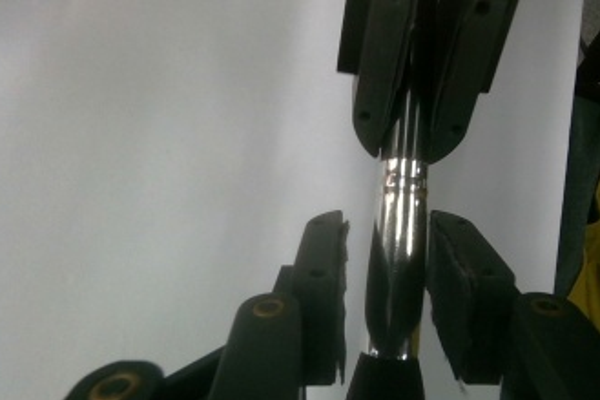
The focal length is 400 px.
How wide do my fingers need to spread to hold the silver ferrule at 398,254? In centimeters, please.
1.1 cm
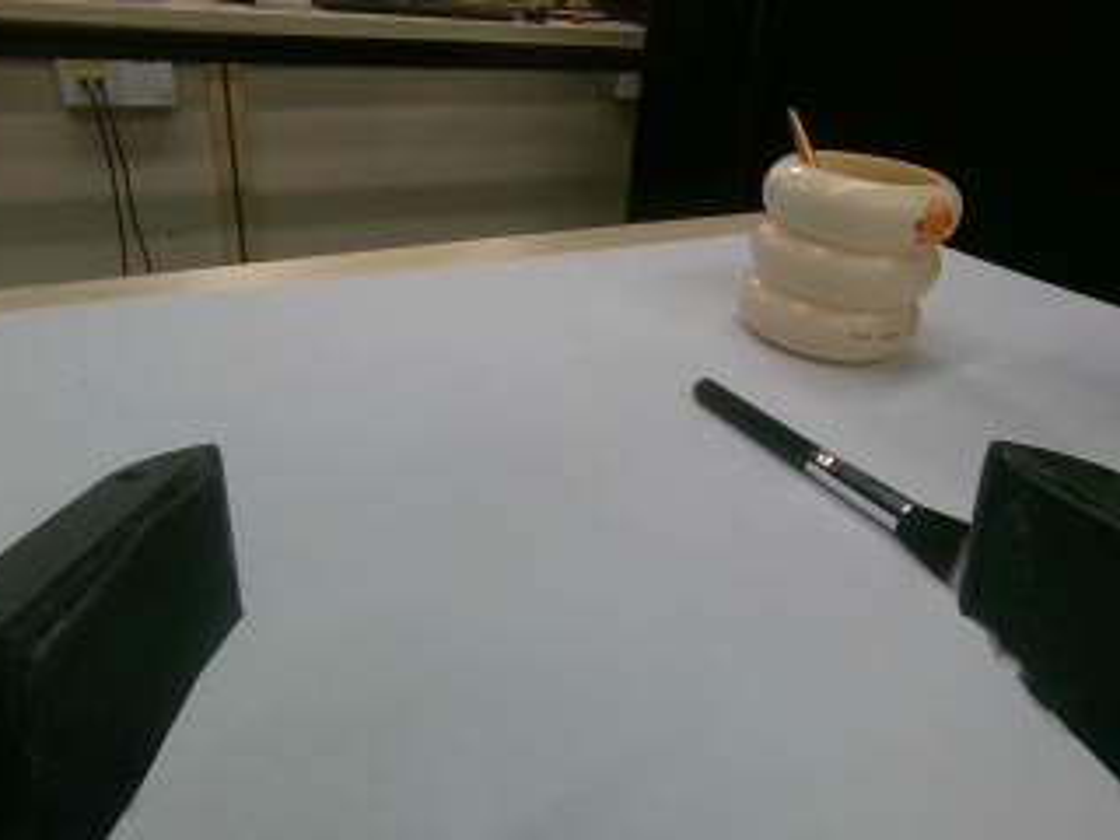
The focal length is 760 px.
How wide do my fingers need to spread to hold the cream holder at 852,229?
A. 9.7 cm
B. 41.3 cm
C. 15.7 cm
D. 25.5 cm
A. 9.7 cm
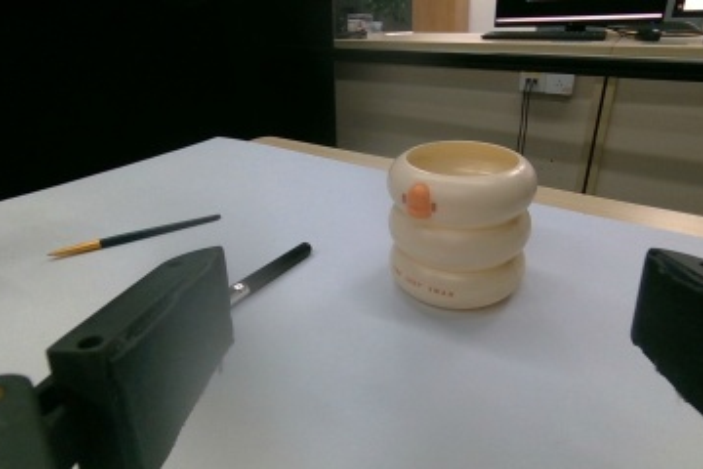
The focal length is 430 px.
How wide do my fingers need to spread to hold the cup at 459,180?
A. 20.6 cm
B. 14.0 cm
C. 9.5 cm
C. 9.5 cm
